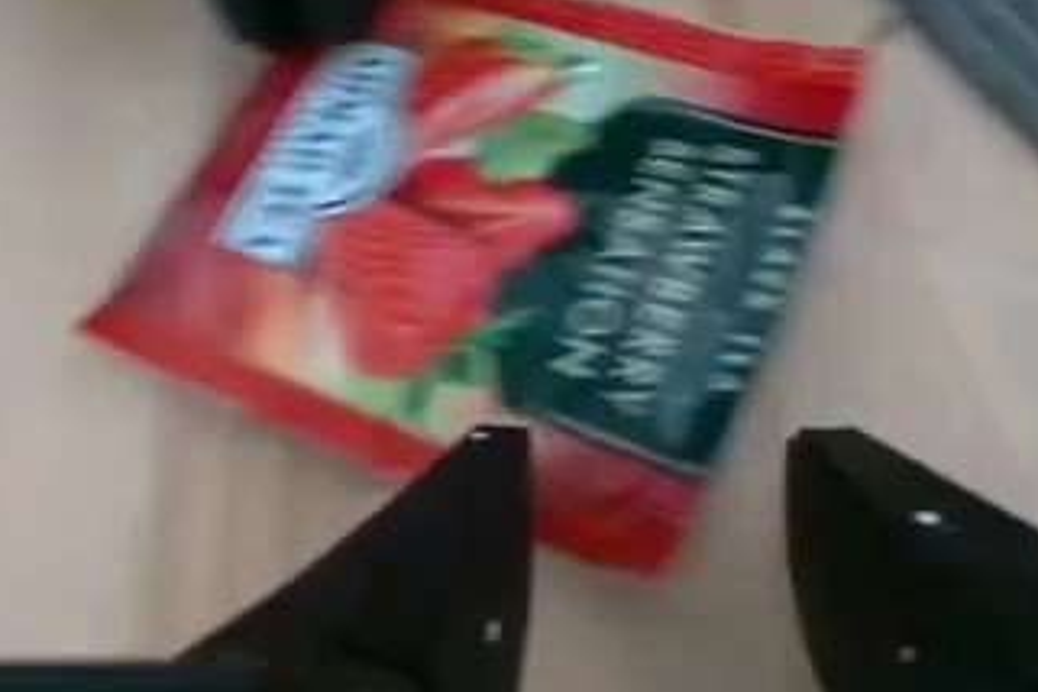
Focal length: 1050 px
Query: Estimate depth: the red strawberry tea packet. I need it in cm.
Result: 12.9 cm
Query: Work out how far the brand label @ (x=328, y=166) is from the camera's viewpoint. I need it in cm.
Result: 13.5 cm
Query: Check the length of the brand label @ (x=328, y=166). I need it in cm.
Result: 3.3 cm
